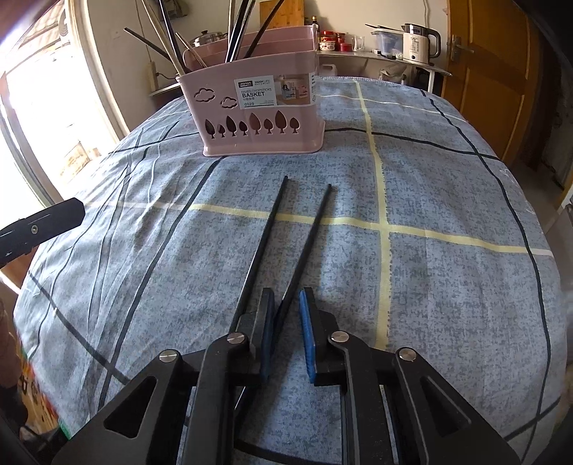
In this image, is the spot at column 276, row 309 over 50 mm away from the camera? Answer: yes
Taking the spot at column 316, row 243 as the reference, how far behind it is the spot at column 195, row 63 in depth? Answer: 32 mm
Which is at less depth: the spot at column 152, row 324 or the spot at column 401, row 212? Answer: the spot at column 152, row 324
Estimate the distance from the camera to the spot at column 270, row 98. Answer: 180 mm
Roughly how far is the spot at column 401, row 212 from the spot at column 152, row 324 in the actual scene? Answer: 202 mm
